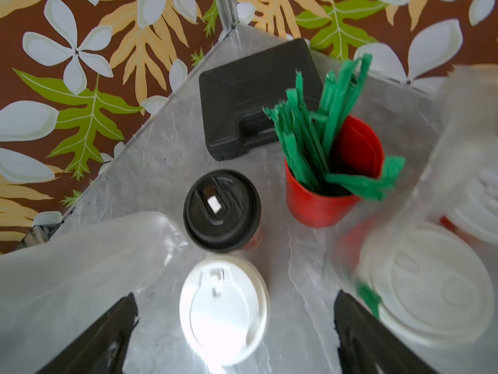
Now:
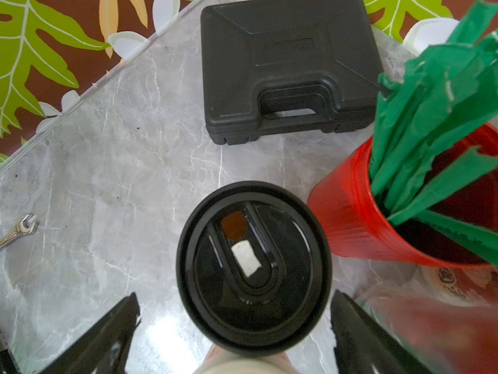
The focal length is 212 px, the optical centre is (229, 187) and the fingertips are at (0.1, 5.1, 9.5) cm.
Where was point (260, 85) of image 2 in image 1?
[240, 116]
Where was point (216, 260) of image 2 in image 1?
[200, 206]
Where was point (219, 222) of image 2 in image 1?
[202, 190]
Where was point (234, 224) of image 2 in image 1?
[208, 190]
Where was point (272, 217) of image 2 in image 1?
[226, 184]
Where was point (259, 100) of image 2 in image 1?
[240, 126]
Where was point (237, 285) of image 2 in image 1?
[210, 217]
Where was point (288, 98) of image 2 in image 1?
[261, 121]
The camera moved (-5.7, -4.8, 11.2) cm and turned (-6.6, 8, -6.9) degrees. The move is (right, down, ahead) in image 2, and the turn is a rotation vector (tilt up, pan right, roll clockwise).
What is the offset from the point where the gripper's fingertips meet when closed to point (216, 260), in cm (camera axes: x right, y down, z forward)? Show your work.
Match in image 1: (200, 206)
Lens distortion: small
With the camera's turn undone = (200, 206) rotated by (6.6, -8, 6.9) degrees = (169, 176)
Disparity in y = 176 - 260 = -84 px
Pixels from centre = 176 - 187 = -11 px
Depth = (focal length * move down - pixels from centre * move ahead) / disparity = (212 * (-4.8) - (-11) * 11.2) / (-84) = (-1017.6 - (-123.2)) / (-84) = -894.4 / (-84) = 10.6 cm
Right of the camera: about -0.7 cm
Down from the camera: about 3.4 cm
From the fingertips = (right, down, depth) - fingertips = (-0.7, 3.4, 10.6) - (0.1, 5.1, 9.5) = (-0.8, -1.7, 1.1) cm
Between the fingers? no
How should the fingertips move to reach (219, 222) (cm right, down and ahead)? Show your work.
Match in image 1: (202, 190)
Lens distortion: small
With the camera's turn undone = (202, 190) rotated by (6.6, -8, 6.9) degrees = (172, 160)
Disparity in y = 160 - 222 = -62 px
Pixels from centre = 160 - 187 = -27 px
Depth = (focal length * move down - pixels from centre * move ahead) / disparity = (212 * (-4.8) - (-27) * 11.2) / (-62) = (-1017.6 - (-302.4)) / (-62) = -715.2 / (-62) = 11.5 cm
Right of the camera: about -0.5 cm
Down from the camera: about 1.7 cm
From the fingertips = (right, down, depth) - fingertips = (-0.5, 1.7, 11.5) - (0.1, 5.1, 9.5) = (-0.6, -3.4, 2.0) cm
Between the fingers? no
